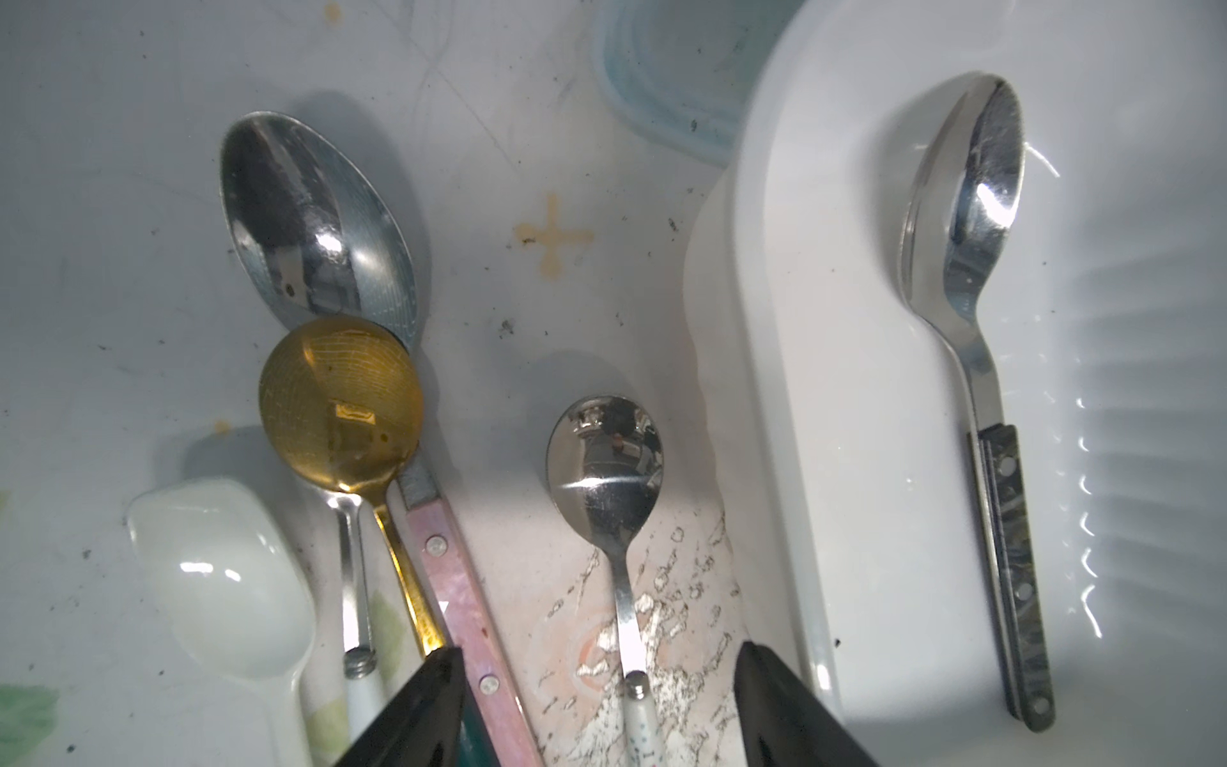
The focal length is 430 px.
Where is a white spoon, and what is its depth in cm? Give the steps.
Pixel: (225, 585)
Edges: (185, 651), (310, 589)
Span in pixels = sqrt((310 - 185)^2 + (651 - 589)^2) = 140 px
Actual span ≈ 3.8 cm
Depth = focal length * actual span / span in pixels = 430 * 3.8 / 140 = 11.7 cm
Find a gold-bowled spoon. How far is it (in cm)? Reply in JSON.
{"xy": [342, 399], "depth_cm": 11.5}
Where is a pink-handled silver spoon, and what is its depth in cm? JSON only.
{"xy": [311, 218], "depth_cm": 10.3}
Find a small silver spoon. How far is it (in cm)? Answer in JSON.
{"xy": [604, 459], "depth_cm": 11.9}
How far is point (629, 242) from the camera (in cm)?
13.6
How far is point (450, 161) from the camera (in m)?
0.127
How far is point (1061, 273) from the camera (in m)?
0.149
